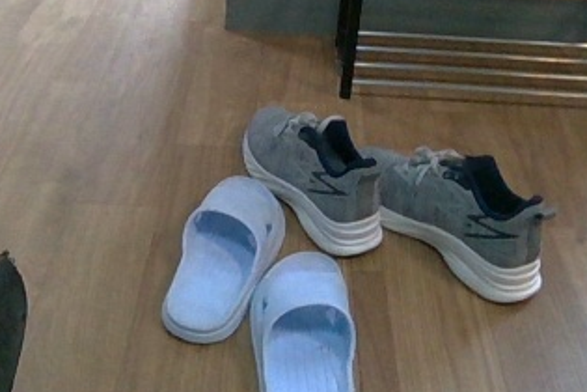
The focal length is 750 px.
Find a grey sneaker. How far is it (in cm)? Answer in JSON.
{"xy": [302, 155], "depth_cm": 89.5}
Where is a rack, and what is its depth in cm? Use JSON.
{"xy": [377, 58], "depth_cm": 129.7}
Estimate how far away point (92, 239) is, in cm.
86.8
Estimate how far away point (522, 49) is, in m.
1.329
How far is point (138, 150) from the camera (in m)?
1.035
